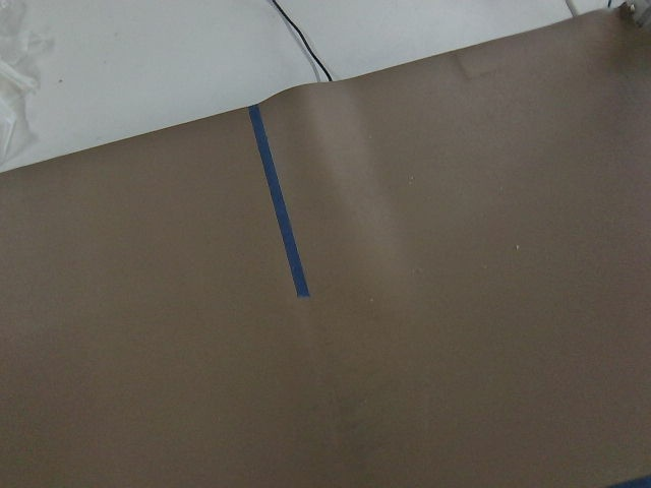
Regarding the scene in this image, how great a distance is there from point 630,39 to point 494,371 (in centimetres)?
30.8

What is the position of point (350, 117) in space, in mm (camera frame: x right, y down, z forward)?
(21, -110, 402)

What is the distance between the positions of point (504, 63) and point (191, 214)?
0.289 metres

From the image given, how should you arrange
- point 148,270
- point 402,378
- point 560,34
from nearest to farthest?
point 402,378 < point 148,270 < point 560,34

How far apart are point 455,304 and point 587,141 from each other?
17.4 centimetres

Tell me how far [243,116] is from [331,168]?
0.289ft

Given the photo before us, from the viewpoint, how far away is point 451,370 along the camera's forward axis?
0.339 metres

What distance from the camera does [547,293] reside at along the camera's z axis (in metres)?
0.353

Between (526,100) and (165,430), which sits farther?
(526,100)

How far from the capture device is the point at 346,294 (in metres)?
0.357

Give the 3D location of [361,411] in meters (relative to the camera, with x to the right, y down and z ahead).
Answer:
(0.025, 0.117, 0.336)

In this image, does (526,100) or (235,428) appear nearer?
(235,428)

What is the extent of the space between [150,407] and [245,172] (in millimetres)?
193

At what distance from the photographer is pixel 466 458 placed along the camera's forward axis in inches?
12.77

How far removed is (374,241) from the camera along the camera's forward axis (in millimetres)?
363

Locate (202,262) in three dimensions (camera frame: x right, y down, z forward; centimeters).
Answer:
(-9.6, 1.3, 37.0)

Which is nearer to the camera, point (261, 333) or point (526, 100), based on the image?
point (261, 333)

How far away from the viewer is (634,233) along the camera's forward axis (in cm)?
36.1

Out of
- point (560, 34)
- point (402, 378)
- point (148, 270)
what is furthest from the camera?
point (560, 34)

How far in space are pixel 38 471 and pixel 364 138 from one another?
1.143 ft

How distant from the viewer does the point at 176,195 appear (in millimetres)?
381

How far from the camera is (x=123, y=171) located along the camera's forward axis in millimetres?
381

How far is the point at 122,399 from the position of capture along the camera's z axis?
34.9cm
